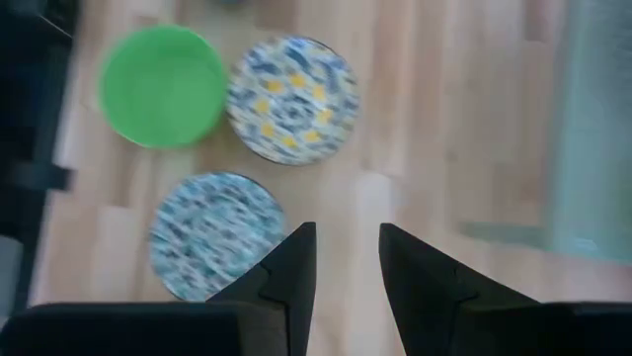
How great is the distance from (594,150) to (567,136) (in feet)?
0.093

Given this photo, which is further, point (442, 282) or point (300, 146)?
point (300, 146)

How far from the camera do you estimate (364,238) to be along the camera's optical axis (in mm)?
347

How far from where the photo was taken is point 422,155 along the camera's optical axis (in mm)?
359

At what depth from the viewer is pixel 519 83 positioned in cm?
37.4

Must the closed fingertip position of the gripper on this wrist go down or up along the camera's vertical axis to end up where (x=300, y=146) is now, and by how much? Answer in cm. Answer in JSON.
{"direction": "up", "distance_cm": 5.4}

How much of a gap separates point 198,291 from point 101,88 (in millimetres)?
209

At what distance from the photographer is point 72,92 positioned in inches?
13.48

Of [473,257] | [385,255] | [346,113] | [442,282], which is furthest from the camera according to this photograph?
[473,257]

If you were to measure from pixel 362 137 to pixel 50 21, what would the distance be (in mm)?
329

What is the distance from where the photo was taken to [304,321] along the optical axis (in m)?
0.080

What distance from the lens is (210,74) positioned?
34.9 cm

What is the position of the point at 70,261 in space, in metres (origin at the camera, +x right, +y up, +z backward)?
(-0.252, -0.082, -0.327)

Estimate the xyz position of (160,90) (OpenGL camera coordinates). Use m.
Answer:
(-0.168, 0.098, -0.346)

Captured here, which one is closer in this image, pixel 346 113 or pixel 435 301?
pixel 435 301

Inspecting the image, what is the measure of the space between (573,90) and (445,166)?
16.4cm

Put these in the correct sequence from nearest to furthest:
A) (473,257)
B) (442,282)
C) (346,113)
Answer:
(442,282) < (346,113) < (473,257)

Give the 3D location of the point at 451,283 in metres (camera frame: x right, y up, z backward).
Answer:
(0.028, -0.021, -0.066)

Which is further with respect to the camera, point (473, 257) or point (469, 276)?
point (473, 257)

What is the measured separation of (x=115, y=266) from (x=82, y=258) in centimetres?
3.4

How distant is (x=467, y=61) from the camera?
0.373m

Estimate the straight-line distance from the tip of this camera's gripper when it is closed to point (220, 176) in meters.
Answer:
0.207

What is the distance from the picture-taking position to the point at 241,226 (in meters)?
0.315

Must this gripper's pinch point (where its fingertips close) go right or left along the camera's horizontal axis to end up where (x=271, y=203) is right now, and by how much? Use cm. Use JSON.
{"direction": "left", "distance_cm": 5.1}

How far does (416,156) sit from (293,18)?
0.209 meters

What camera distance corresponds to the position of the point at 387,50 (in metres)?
0.368

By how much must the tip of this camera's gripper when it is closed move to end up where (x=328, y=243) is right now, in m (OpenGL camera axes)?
(0.002, -0.047, -0.235)
